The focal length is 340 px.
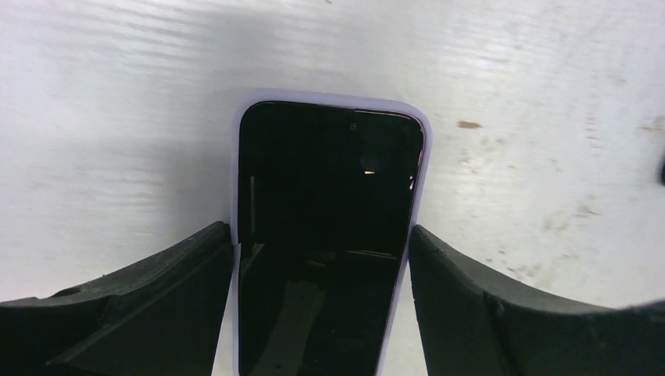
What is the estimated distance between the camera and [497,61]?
6.11 inches

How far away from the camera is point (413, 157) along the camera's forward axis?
5.49 inches

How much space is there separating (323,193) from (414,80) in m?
0.07

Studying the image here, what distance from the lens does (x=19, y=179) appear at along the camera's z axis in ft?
0.41

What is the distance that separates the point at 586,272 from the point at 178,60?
270 mm

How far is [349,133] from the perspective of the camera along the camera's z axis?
0.13 metres

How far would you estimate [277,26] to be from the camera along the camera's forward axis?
5.06 inches

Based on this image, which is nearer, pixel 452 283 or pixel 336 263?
pixel 452 283

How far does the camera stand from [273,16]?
0.416ft

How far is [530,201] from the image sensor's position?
0.624 feet

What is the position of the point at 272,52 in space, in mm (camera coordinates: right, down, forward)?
(-23, -54, 131)

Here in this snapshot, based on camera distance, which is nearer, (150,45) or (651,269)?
(150,45)

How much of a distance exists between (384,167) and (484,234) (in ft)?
0.30

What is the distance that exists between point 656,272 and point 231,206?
0.30m

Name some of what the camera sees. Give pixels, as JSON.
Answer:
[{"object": "lilac case", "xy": [426, 141]}]

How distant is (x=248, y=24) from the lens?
126 millimetres

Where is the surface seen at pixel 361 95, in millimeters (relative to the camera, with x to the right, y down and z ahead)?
(13, -41, 146)

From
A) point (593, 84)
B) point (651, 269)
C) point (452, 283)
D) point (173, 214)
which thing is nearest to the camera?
point (452, 283)
